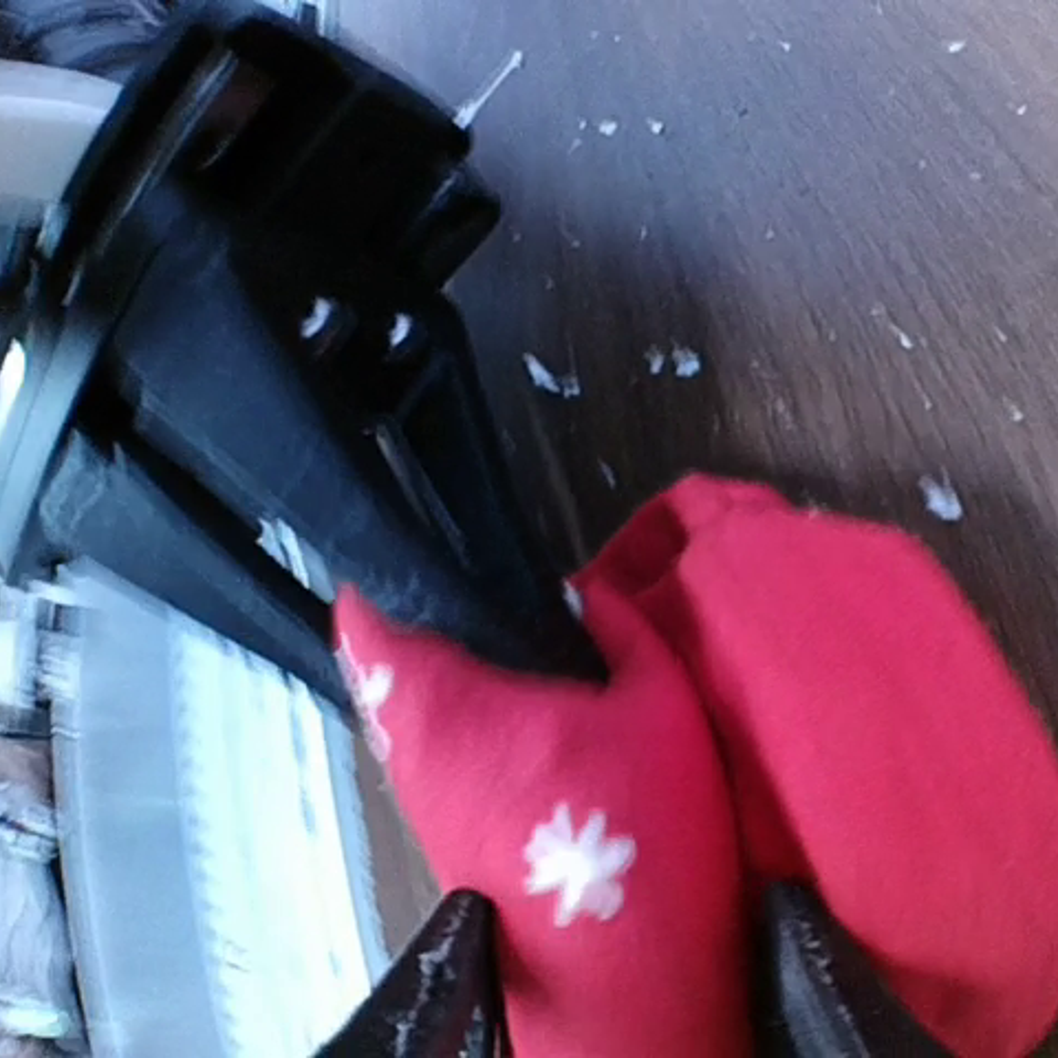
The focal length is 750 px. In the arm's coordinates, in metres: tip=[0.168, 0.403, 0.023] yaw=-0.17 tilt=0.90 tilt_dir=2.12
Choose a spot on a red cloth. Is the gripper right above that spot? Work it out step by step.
Red cloth: at (814, 717)
Spot straight below the gripper: (628, 925)
Error right in the picture ≈ 0.027 m
Error up in the picture ≈ 0.029 m
Picture right, in the arm's axes = (cos(yaw), sin(yaw)) = (cos(-0.17), sin(-0.17)) = (0.986, -0.169)
Picture up, in the arm's axes = (-sin(yaw), cos(yaw)) = (0.169, 0.986)
Move = error right · picture right + error up · picture up = 0.027 · (0.986, -0.169) + 0.029 · (0.169, 0.986) = (0.032, 0.024) m
New position = tip + move = (0.168, 0.403) + (0.032, 0.024) = (0.200, 0.427) m
Length of the move = √(0.032² + 0.024²) = 0.040 m
Lined up (within 0.02 m)? 0.040 ≥ 0.02, so no
